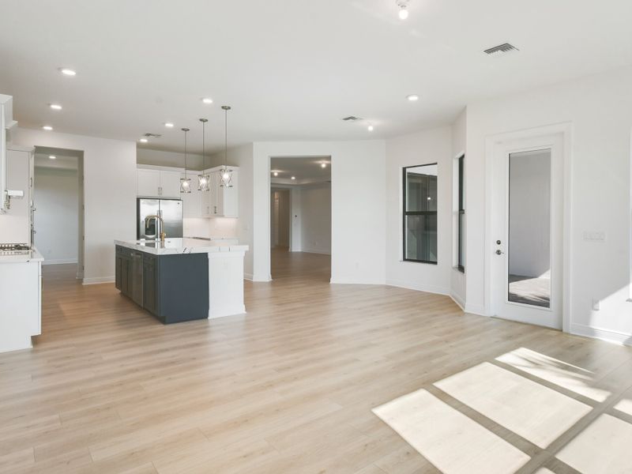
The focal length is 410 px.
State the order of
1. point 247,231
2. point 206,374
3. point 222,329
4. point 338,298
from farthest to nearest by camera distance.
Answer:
point 247,231, point 338,298, point 222,329, point 206,374

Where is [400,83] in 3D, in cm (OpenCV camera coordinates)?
(100, -180, 475)

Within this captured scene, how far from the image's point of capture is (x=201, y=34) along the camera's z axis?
3615mm

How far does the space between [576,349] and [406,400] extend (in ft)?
7.37

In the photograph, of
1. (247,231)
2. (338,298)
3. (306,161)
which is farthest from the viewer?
(306,161)

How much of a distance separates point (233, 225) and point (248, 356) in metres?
5.66

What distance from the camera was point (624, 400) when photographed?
2.80 metres

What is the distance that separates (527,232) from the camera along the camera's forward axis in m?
5.07

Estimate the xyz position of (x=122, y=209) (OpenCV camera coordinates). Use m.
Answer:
(-3.85, -0.54, 8.33)

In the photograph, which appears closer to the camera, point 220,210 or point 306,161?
point 220,210

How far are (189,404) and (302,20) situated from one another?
9.93 feet

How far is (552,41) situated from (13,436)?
4.97 meters

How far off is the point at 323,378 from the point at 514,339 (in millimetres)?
2315

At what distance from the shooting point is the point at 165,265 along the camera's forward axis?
16.3 ft

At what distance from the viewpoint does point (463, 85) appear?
4766 millimetres

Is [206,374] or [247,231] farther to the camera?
[247,231]

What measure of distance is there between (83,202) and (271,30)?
6.26m

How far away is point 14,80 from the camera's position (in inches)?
193

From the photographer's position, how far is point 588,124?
4.34 meters

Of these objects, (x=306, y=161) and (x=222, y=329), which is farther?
(x=306, y=161)

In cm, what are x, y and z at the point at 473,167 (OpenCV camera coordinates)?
(214, -95, 545)

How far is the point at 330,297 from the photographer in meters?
6.70

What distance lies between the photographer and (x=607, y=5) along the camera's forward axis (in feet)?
9.76
